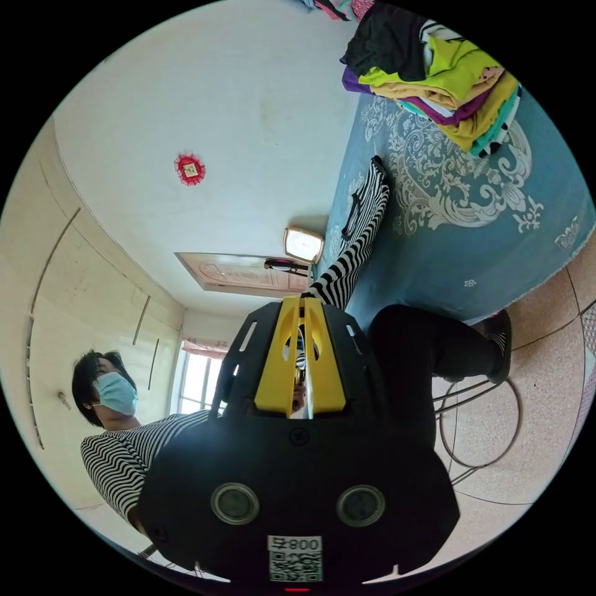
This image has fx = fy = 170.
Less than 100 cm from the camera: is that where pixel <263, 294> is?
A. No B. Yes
A.

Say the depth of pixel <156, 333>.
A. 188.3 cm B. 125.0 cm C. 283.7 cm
C.

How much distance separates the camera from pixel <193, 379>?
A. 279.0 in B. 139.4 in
B.

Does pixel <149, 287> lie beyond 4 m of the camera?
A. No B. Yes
A.

